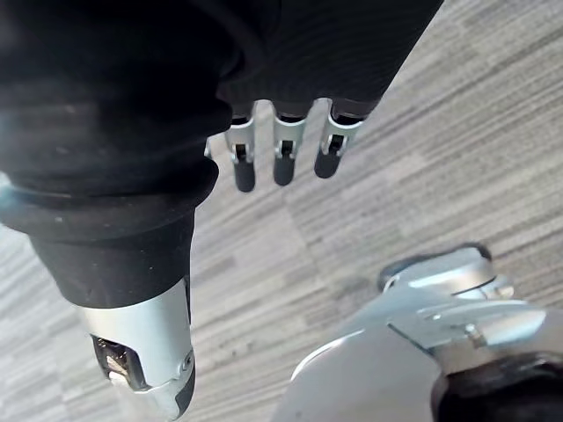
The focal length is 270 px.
Assess if the point at x=539, y=185 is at a larger distance from the camera than the point at x=286, y=326.
A: Yes B: No
Answer: B
how far away is the point at x=416, y=272 from the camera in this shot
A: 35.3 centimetres B: 53.1 centimetres C: 23.5 centimetres
Answer: B
How much more remote from the camera is the point at x=23, y=285 than the point at x=526, y=251?
A: 36.4 centimetres B: 13.1 centimetres C: 60.7 centimetres D: 21.8 centimetres
Answer: C
From the camera's point of view, is the point at x=532, y=299 or the point at x=241, y=312 farther away?
A: the point at x=532, y=299 B: the point at x=241, y=312
Answer: B
What's the spatial distance between the point at x=286, y=326 and the point at x=416, y=272?
A: 49.4 centimetres B: 31.4 centimetres
Answer: B
Say how far the point at x=241, y=312 is from the point at x=539, y=185.
A: 66.9 centimetres B: 313.7 centimetres C: 112.0 centimetres D: 187.5 centimetres
Answer: A
